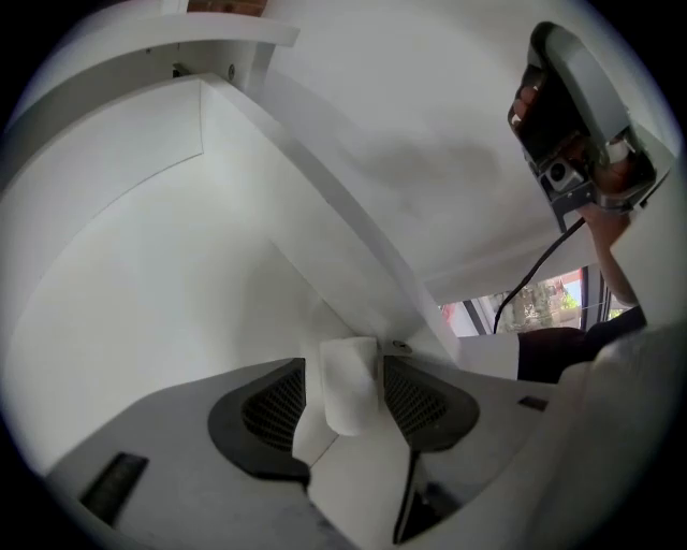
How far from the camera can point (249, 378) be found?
6.3cm

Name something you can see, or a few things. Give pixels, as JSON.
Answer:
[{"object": "small white block", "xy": [350, 395]}]

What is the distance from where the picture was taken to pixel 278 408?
2.64 inches

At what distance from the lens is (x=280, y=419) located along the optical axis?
0.068 m
